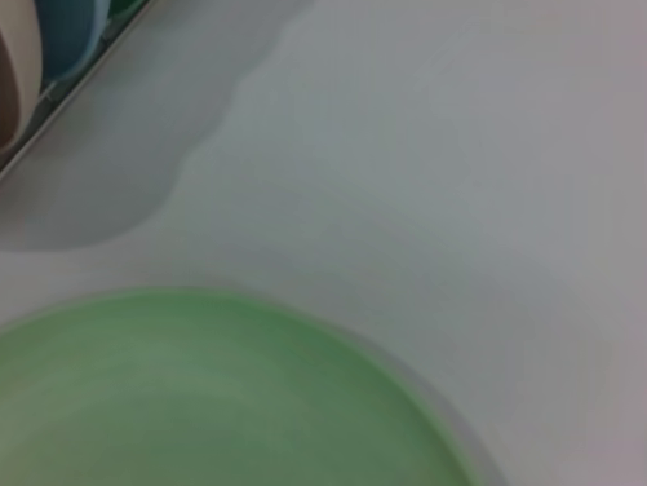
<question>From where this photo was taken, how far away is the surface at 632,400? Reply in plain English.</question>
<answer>From the lens, the surface at 632,400 is about 22.6 cm away.</answer>
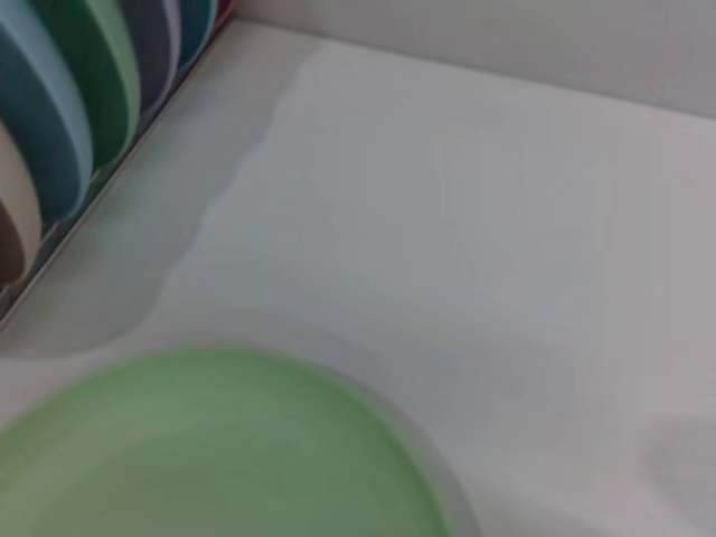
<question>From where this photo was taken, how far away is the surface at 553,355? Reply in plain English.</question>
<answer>From the lens, the surface at 553,355 is about 27.2 cm away.</answer>
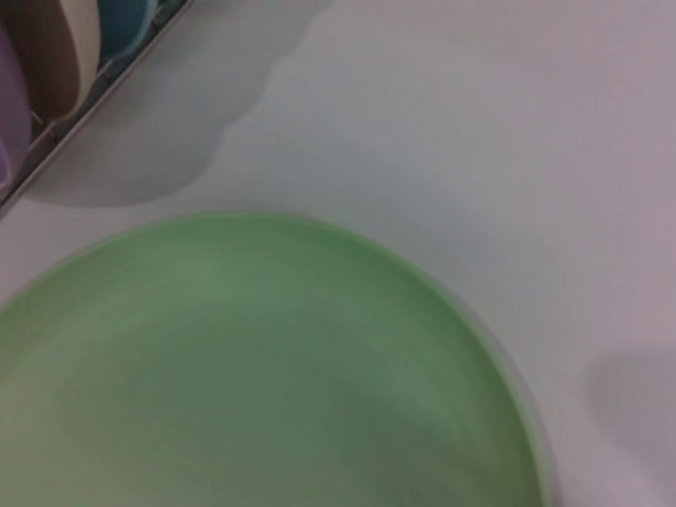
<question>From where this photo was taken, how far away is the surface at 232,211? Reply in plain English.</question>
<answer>From the lens, the surface at 232,211 is about 25.7 cm away.</answer>
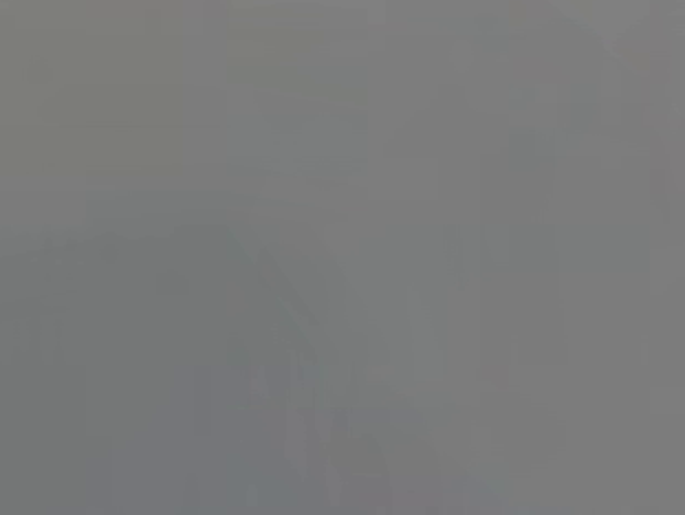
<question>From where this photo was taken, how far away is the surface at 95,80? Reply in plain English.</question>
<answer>From the lens, the surface at 95,80 is about 41.0 cm away.</answer>
